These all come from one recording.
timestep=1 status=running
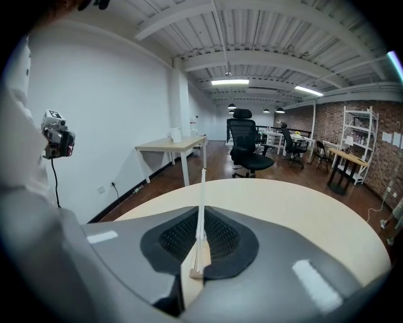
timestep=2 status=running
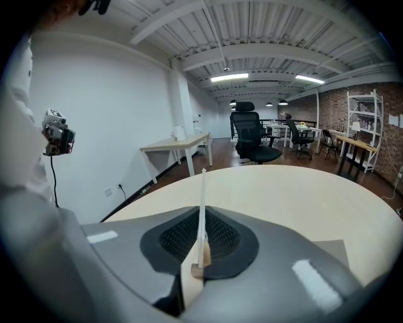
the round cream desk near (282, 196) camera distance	0.22 m.
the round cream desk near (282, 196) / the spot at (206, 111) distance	5.21 m.
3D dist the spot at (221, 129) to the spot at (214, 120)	0.77 m.
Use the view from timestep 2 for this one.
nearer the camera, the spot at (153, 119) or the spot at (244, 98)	The spot at (153, 119).
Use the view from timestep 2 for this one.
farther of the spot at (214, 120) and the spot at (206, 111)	The spot at (214, 120).
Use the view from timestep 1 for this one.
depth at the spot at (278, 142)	3.74 m.
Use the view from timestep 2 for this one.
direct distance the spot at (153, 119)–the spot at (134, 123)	0.46 m.
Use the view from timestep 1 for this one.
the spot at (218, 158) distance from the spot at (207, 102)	3.91 m.
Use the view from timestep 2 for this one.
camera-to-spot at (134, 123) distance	1.31 m.
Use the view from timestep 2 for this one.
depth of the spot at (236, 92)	4.59 m.
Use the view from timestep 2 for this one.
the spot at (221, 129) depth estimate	6.12 m.
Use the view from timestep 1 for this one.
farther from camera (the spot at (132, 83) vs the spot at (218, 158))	The spot at (218, 158).
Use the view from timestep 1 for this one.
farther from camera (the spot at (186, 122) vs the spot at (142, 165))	The spot at (186, 122).
